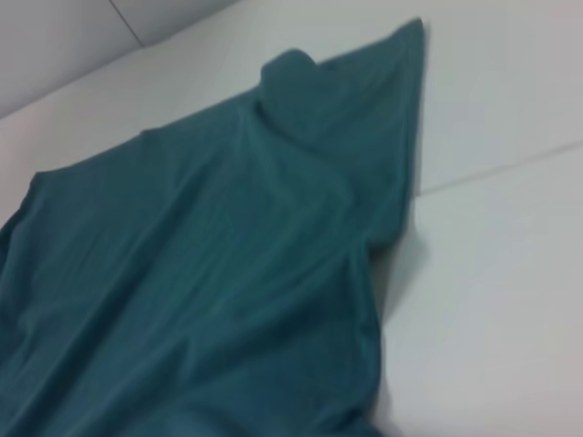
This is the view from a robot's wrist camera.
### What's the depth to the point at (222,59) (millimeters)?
769 mm

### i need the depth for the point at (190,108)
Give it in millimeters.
704 mm

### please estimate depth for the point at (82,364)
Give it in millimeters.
442 mm

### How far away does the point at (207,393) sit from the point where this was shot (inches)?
13.8 in

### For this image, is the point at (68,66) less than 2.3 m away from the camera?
Yes

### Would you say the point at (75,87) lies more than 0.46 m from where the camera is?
Yes

